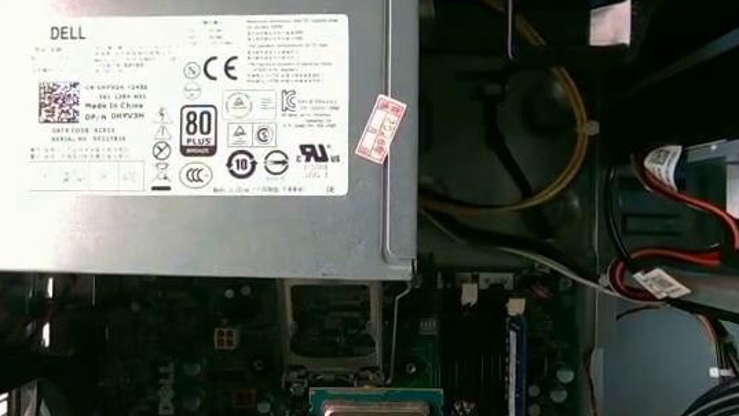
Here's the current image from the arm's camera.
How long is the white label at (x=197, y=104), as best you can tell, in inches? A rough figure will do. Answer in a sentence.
My estimate is 3 in.

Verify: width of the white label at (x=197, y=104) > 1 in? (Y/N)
Y

